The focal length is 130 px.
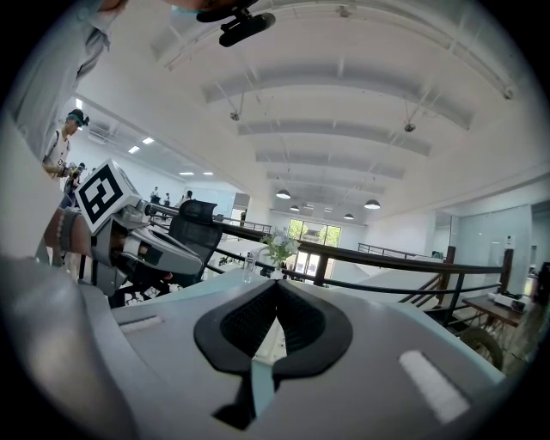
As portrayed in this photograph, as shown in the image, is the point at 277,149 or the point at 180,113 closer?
the point at 180,113

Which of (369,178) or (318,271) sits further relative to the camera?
(369,178)

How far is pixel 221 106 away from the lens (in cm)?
245.5

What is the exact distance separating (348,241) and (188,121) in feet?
24.75

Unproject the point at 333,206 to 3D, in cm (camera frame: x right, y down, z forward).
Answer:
(286.8, -55.2, 618.8)

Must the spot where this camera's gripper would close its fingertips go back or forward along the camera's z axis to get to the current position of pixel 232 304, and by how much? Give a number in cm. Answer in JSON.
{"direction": "back", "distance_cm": 4.1}

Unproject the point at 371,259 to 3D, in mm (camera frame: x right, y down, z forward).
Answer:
(611, 265, 698)

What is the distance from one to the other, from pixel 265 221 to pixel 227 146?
3893mm

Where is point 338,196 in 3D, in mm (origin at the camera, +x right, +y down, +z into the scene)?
(2966, -1016, 5788)

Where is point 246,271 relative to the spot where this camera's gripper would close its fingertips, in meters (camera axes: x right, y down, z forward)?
(-0.158, 0.249, 0.574)

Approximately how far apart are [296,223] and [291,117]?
4625 mm

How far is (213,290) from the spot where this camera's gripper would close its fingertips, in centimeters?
55.1

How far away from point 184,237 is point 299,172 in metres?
4.96

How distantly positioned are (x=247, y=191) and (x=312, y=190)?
3.00 metres

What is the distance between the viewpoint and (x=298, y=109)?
250.1 cm

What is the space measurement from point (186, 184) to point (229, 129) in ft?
13.87

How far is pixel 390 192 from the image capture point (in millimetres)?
4092

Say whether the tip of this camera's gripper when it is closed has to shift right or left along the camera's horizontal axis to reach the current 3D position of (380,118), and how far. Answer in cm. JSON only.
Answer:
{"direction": "right", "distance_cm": 234.1}

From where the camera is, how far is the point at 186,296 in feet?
1.31

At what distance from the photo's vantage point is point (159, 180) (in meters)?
4.49

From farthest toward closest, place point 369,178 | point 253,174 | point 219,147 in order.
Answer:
point 253,174
point 369,178
point 219,147

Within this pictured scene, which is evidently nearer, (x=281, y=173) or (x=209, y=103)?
(x=209, y=103)

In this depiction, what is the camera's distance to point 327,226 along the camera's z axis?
20.204ft

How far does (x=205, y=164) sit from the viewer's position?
361.1 centimetres

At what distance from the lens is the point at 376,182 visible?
4111mm

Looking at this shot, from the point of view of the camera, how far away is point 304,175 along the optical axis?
17.038ft

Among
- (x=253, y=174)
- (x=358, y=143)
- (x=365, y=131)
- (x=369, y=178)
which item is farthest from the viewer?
(x=253, y=174)
